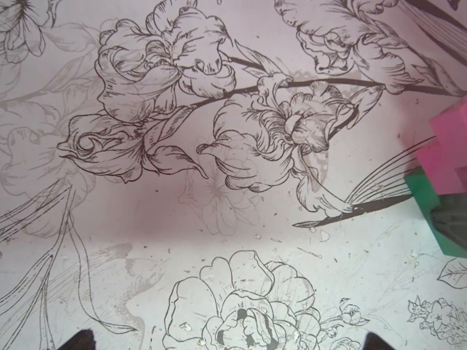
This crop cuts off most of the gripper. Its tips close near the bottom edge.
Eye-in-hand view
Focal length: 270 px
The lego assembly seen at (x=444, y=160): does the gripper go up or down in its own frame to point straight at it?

Up

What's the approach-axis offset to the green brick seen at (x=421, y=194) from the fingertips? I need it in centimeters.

About 10.9 cm

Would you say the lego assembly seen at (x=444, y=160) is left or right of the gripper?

Right

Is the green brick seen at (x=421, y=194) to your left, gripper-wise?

No

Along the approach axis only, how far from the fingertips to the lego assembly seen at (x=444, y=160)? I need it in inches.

About 3.5 in

